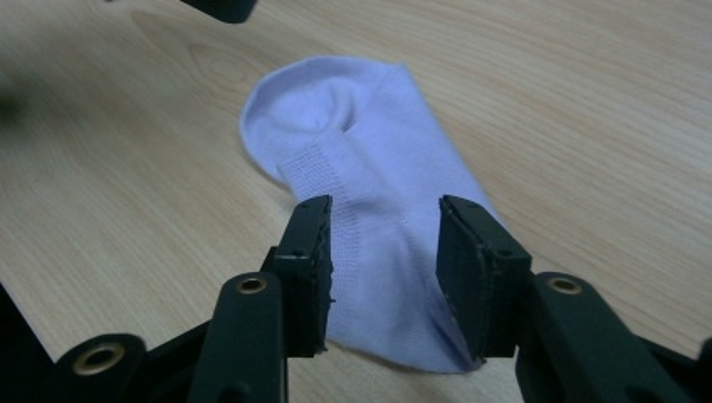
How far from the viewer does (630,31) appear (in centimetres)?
19.6

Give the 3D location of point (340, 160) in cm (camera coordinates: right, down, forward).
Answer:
(-0.6, -1.5, 13.9)

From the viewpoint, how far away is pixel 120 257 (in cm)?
14.2

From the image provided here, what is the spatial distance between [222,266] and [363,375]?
65 millimetres

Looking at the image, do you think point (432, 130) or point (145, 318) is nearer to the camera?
point (145, 318)

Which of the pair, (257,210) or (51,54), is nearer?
(257,210)

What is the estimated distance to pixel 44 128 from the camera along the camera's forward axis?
0.177 m

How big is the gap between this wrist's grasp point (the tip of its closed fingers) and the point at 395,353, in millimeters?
43

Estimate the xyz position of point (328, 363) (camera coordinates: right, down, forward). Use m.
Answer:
(-0.009, 0.053, 0.119)

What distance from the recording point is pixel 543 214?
143 mm

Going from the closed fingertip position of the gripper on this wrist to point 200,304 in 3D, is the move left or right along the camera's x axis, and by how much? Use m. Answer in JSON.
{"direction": "left", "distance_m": 0.065}

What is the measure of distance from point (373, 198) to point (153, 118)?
0.122 metres

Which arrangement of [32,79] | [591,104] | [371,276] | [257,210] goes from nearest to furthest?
[371,276]
[257,210]
[591,104]
[32,79]

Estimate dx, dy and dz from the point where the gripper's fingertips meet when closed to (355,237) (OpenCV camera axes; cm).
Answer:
(-0.9, 0.6, 1.2)

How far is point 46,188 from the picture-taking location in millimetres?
159

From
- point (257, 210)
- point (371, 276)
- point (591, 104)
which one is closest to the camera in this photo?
point (371, 276)

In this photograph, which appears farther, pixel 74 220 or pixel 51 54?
pixel 51 54

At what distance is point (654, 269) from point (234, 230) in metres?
0.157

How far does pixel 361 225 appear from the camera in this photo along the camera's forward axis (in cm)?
12.9

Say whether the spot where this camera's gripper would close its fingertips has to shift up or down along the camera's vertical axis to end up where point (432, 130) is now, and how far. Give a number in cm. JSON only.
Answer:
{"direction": "up", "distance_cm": 3.7}

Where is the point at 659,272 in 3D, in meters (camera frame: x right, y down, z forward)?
(0.109, 0.026, 0.130)

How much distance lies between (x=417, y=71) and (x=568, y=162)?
8.4 cm

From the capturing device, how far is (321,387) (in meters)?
0.116

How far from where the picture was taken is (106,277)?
0.451 feet

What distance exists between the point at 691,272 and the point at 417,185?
0.102 m

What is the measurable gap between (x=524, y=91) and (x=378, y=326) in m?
0.134

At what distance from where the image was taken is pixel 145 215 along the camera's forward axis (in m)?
0.151
